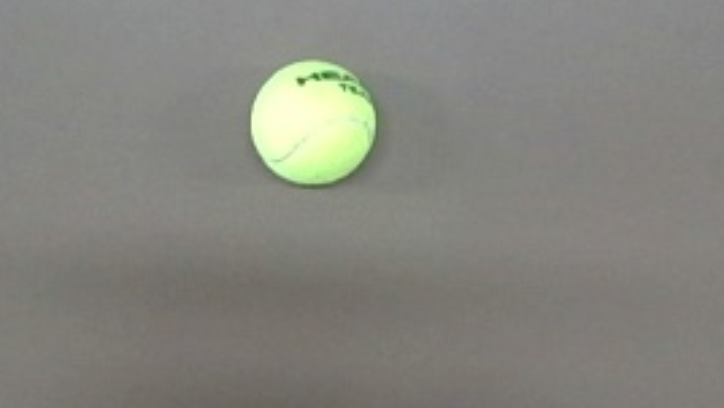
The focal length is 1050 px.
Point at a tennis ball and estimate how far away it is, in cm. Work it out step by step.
Pixel: (314, 122)
Edges: (249, 124), (376, 124)
Size in the image = 376 − 249 = 127 px
True size ≈ 6.6 cm
Distance = focal length × true size / size in the image = 1050 × 6.6 / 127 = 54.6 cm
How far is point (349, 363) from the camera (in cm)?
61.5
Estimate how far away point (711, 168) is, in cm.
59.4
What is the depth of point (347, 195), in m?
0.597
